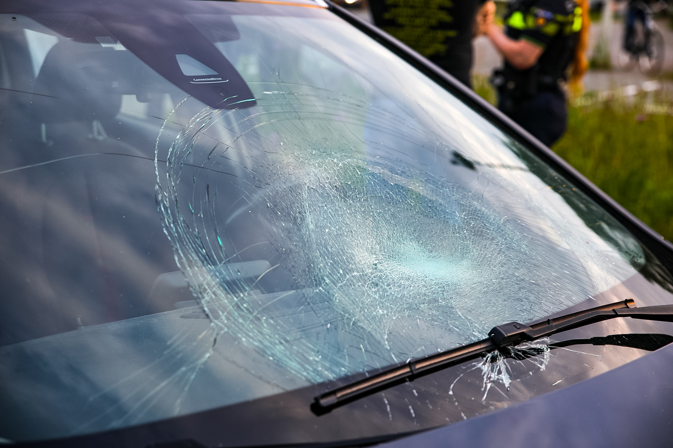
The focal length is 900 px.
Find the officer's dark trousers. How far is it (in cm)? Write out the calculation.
Position in the image: (542, 116)
Edge pixels: (498, 105), (567, 121)
Size in the image = sqrt((567 - 498)^2 + (121 - 105)^2) = 71 px
True size: about 37.0 cm
Distance from the camera = focal length * true size / size in the image = 900 * 37.0 / 71 = 469.0 cm
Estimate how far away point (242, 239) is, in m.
2.73
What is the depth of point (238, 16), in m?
3.12
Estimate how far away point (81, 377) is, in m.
2.51
